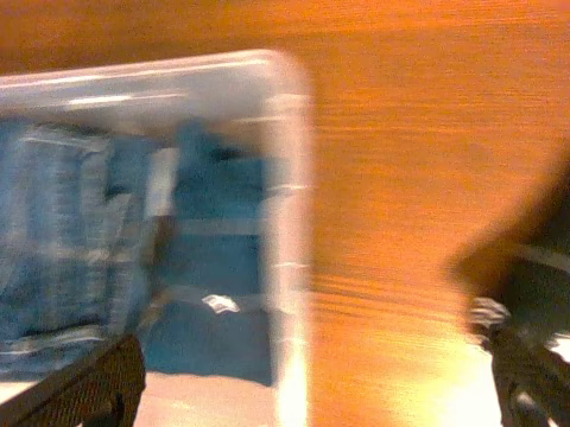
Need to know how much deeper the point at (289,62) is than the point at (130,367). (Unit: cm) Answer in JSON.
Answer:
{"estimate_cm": 29.9}
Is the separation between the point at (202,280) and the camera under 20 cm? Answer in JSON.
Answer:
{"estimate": false}
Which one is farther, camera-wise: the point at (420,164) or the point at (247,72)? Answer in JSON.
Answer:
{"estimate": "point at (420,164)"}
